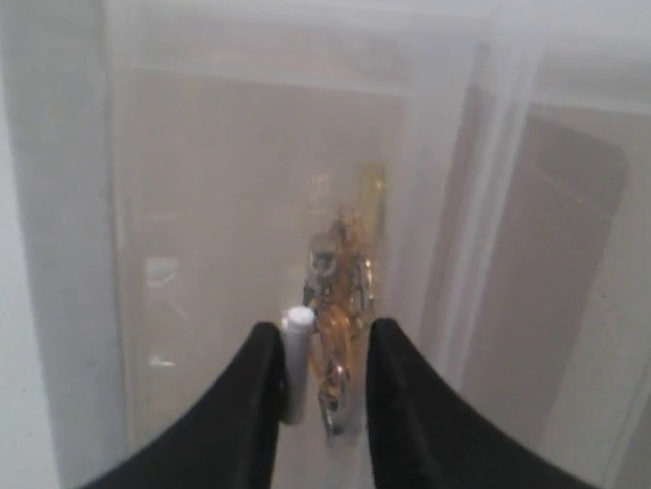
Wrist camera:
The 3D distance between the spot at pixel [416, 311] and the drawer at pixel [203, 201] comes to 6.3 cm.
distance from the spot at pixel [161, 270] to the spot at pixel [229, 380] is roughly 3.9 cm
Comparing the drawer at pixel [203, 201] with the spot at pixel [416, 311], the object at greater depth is the spot at pixel [416, 311].
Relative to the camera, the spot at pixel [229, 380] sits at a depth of 9.0 cm.
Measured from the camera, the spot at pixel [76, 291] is 11.3 cm away.
